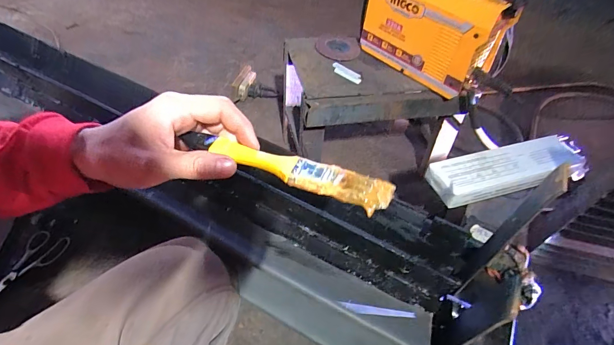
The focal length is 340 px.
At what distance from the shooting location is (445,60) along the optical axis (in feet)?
2.075

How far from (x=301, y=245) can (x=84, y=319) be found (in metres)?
0.250

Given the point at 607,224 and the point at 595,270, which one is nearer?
the point at 607,224

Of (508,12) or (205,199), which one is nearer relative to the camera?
(205,199)

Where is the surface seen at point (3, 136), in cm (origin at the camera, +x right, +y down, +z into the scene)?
(-23.0, -2.7, 25.8)

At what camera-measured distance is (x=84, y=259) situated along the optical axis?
2.235 feet

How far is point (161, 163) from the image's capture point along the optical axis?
243 millimetres

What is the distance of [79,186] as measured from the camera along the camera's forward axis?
10.58 inches

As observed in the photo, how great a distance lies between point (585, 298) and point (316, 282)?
656 millimetres

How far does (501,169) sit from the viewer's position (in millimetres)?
618

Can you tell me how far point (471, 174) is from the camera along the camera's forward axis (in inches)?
23.56

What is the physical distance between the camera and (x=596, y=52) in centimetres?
160.8

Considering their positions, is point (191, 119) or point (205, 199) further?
point (205, 199)

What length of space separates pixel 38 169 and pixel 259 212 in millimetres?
271

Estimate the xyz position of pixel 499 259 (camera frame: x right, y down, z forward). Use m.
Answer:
(0.265, 0.120, 0.468)

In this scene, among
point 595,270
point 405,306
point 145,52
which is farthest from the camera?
point 145,52

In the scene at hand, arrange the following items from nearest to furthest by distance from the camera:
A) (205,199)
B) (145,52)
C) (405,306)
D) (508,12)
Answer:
(405,306), (205,199), (508,12), (145,52)

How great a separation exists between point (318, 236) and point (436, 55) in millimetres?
424

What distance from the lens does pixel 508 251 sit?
470 mm

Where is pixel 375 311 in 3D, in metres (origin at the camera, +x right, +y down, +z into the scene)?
(0.078, 0.159, 0.387)

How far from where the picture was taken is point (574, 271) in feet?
2.420

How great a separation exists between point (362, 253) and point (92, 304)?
30.0cm

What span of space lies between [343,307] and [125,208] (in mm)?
597
